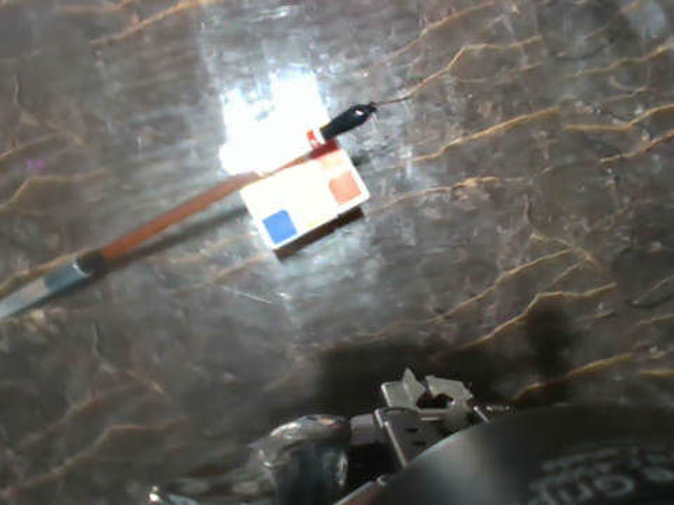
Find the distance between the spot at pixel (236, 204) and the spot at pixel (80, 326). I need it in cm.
11.3 cm
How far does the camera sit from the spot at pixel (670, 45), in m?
0.372 m
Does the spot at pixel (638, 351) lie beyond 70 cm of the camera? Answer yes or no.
no
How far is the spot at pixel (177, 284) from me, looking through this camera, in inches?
14.2 in
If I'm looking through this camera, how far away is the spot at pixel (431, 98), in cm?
36.7 cm
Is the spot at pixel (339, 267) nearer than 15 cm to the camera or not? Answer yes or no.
no
